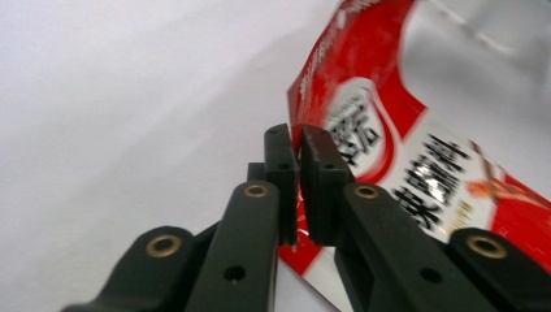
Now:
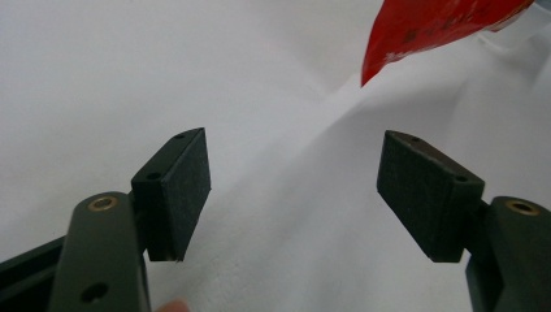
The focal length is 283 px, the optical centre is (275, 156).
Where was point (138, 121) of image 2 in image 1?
[86, 194]
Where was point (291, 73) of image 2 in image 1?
[276, 104]
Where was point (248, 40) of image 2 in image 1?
[224, 67]
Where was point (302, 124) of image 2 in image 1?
hidden
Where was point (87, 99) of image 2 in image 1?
[18, 171]
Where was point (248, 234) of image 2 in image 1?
out of view
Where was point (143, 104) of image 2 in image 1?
[93, 169]
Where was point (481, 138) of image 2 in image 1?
[495, 161]
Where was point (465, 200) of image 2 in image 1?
on the gripper
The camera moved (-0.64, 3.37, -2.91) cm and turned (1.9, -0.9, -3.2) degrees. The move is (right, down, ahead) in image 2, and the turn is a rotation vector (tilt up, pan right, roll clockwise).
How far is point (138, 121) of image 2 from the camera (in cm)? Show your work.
Match in image 1: (86, 194)
Lens distortion: small
With the camera's turn undone = (86, 194) rotated by (-1.9, 0.9, 3.2) degrees = (89, 193)
Disparity in y = 193 - 121 = 72 px
Pixels from centre = 193 - 156 = 37 px
Depth = (focal length × move down - pixels from centre × move ahead) / disparity = (283 × 3.37 - 37 × (-2.91)) / 72 = (953.71 - (-107.67)) / 72 = 1061.38 / 72 = 14.7 cm
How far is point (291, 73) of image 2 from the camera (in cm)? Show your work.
Match in image 1: (276, 104)
Lens distortion: small
With the camera's turn undone = (276, 104) rotated by (-1.9, 0.9, 3.2) degrees = (283, 114)
Disparity in y = 114 - 73 = 41 px
Pixels from centre = 114 - 156 = -42 px
Depth = (focal length × move down - pixels from centre × move ahead) / disparity = (283 × 3.37 - (-42) × (-2.91)) / 41 = (953.71 - 122.22) / 41 = 831.49 / 41 = 20.3 cm
